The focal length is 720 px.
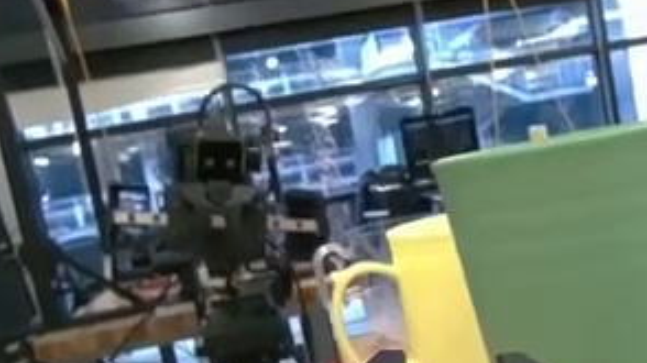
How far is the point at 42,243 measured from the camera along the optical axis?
2.320 metres

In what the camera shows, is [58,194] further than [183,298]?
Yes

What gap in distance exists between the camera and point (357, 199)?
4674 millimetres

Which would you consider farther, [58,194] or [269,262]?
[58,194]

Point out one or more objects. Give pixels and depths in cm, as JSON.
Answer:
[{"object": "green cup", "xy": [590, 282], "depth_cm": 18.2}]

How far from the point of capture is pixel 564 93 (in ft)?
15.290

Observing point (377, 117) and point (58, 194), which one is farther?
point (377, 117)

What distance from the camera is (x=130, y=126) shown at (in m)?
4.671

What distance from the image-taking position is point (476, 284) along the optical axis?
20.7 centimetres

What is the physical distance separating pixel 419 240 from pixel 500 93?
451.6cm

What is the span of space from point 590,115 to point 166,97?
8.982ft

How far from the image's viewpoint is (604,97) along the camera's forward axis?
183.11 inches

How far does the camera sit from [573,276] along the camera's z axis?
183mm

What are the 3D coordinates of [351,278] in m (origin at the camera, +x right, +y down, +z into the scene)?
(0.014, 0.047, 0.343)

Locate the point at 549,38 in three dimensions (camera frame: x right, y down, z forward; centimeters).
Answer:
(147.6, -92.9, 465.6)

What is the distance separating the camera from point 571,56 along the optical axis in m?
4.656

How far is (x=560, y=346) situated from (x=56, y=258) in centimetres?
229.8

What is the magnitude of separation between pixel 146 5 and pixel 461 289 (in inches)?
181.16
